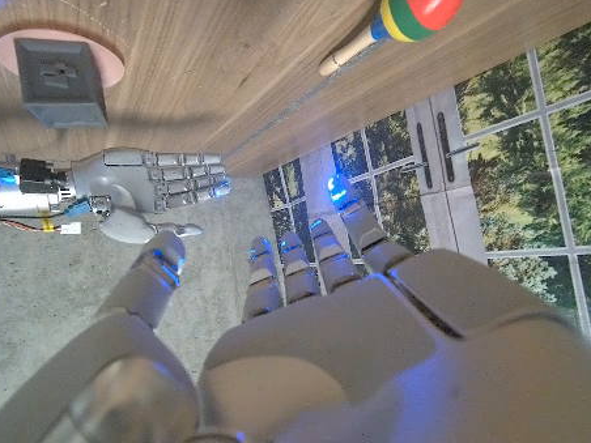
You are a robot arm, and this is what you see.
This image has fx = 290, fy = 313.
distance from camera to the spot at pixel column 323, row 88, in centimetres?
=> 45.5 centimetres
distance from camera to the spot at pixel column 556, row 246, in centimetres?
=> 44.6 centimetres
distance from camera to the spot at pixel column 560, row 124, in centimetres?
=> 43.0 centimetres
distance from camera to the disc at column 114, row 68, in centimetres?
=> 30.2 centimetres
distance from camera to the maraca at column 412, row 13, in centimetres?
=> 23.4 centimetres
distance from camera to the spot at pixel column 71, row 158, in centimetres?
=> 56.7 centimetres
